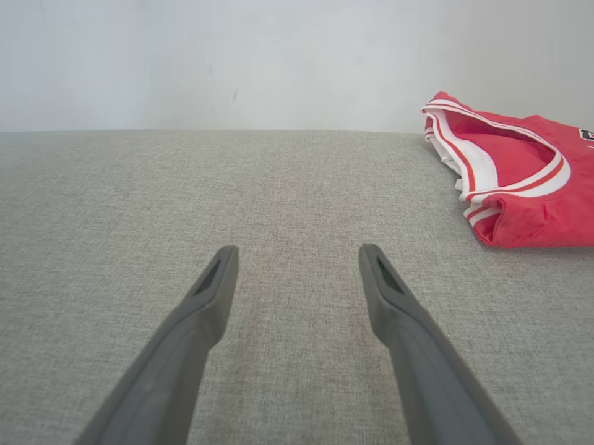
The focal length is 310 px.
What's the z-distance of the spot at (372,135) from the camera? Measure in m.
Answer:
0.324
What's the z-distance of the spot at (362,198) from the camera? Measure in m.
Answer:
0.214
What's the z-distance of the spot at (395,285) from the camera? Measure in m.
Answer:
0.089
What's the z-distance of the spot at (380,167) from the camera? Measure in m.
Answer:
0.253
